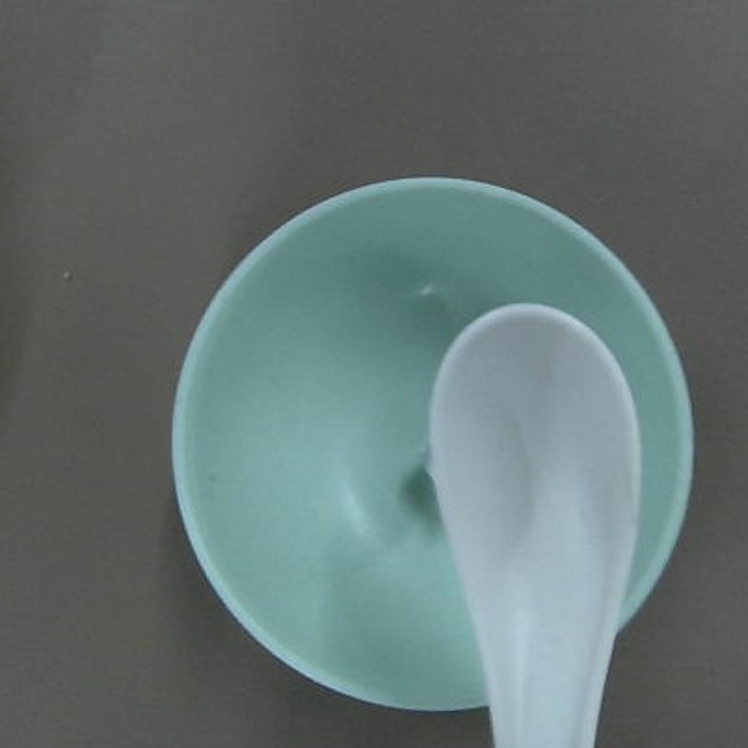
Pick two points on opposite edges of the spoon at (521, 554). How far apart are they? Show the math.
Real size ~ 3.4 cm
Edge pixels: (454, 554), (631, 554)
Apparent size = 631 - 454 = 177 px
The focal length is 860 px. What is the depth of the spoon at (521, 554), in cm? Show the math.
Distance from the camera = focal length * real size / apparent size = 860 * 3.4 / 177 = 16.5 cm
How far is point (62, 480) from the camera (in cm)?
29.2
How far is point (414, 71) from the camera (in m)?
0.28
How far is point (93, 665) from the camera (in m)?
0.28
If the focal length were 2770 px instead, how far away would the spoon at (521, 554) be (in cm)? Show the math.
Distance from the camera = focal length * real size / apparent size = 2770 * 3.4 / 177 = 53.2 cm
